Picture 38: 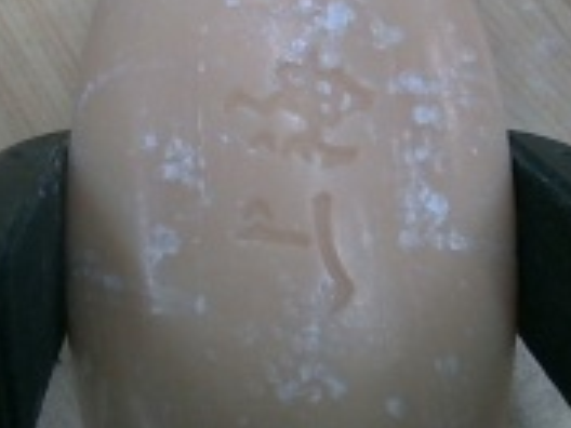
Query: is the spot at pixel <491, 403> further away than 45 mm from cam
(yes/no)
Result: Yes.
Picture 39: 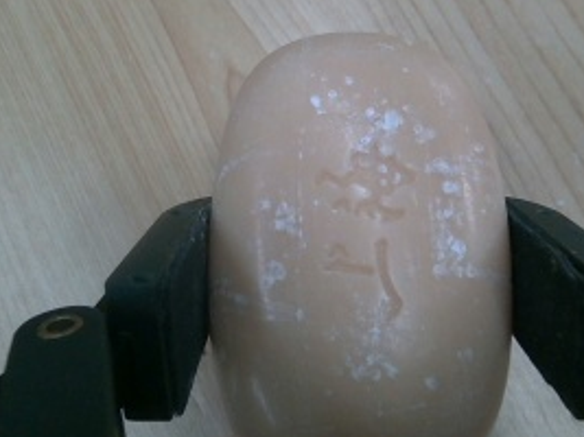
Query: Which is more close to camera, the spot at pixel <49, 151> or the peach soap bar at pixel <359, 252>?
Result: The peach soap bar at pixel <359, 252>.
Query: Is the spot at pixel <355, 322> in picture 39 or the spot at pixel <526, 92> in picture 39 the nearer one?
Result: The spot at pixel <355, 322> in picture 39.
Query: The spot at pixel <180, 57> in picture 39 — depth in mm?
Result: 145 mm.
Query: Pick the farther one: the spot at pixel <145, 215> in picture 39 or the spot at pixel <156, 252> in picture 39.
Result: The spot at pixel <145, 215> in picture 39.
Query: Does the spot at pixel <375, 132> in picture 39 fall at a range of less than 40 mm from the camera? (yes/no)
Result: No.
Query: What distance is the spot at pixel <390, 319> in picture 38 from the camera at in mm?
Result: 71 mm.
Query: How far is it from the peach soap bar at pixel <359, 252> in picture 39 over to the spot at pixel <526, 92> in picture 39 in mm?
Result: 96 mm.
